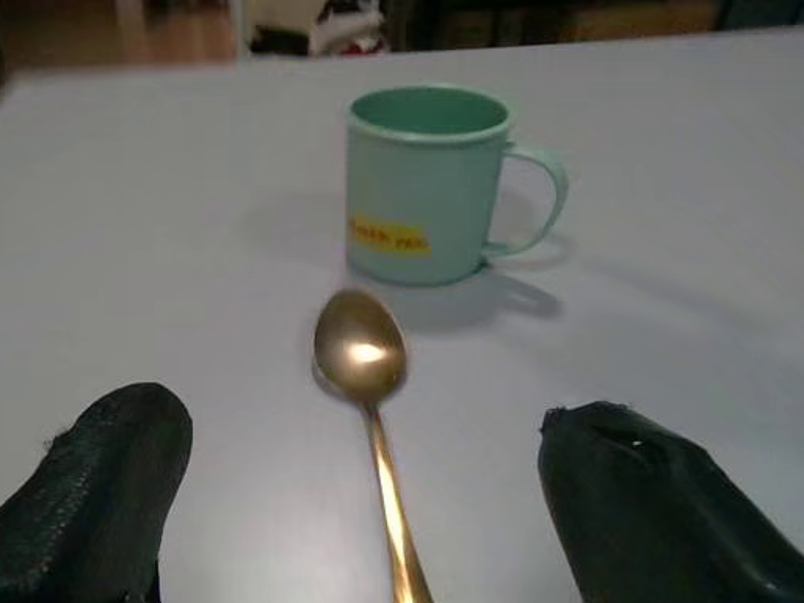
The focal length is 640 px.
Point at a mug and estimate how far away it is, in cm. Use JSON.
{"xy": [428, 148], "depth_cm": 28.8}
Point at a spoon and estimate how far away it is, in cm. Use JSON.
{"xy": [359, 345], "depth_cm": 28.1}
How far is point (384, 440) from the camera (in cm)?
25.5
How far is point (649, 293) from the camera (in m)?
0.327
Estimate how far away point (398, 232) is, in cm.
31.7
